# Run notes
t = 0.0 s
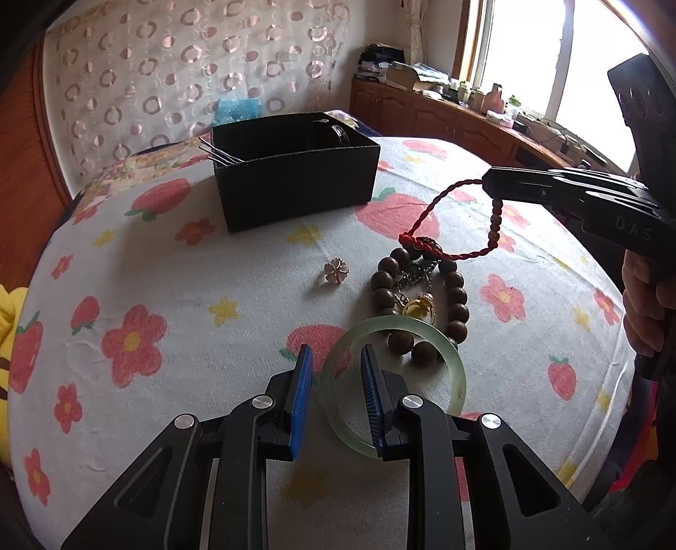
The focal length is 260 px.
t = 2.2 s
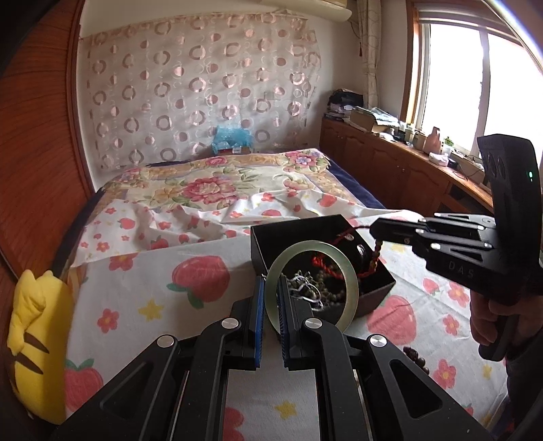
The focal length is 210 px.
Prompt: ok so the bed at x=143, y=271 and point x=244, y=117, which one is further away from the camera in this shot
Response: point x=244, y=117

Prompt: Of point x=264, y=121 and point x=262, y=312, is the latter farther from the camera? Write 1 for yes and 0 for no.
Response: 0

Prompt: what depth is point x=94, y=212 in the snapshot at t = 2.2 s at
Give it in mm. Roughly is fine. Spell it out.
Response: six hundred eighty-four millimetres

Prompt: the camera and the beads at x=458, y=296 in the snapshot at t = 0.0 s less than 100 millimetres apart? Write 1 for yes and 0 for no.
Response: 0

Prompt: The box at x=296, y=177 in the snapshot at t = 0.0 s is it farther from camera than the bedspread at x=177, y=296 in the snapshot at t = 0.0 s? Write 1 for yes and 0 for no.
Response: 1

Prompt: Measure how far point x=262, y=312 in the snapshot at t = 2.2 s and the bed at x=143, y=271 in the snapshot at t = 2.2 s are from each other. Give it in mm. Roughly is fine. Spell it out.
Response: two hundred thirty-three millimetres

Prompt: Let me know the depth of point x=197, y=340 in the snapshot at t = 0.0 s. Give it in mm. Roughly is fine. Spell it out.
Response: one hundred twenty-nine millimetres

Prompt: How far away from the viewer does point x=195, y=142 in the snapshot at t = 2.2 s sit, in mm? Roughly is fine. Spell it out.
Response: one thousand seven hundred fifty-nine millimetres

